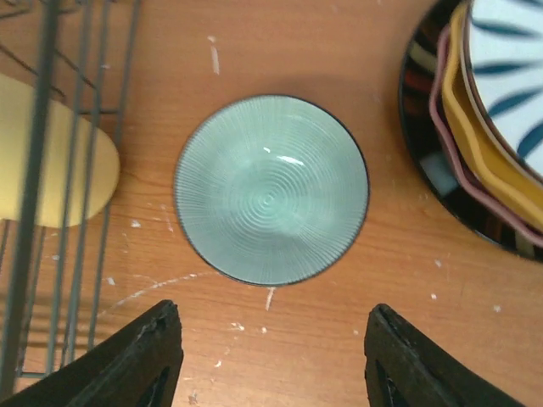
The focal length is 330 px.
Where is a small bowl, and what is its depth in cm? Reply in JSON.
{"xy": [271, 189], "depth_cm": 23.6}
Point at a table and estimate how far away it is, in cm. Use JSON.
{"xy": [339, 51], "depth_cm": 26.1}
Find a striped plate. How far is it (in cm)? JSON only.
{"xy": [509, 76], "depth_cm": 18.6}
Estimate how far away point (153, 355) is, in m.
0.074
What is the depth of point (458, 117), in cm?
18.0
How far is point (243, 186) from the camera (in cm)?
23.4
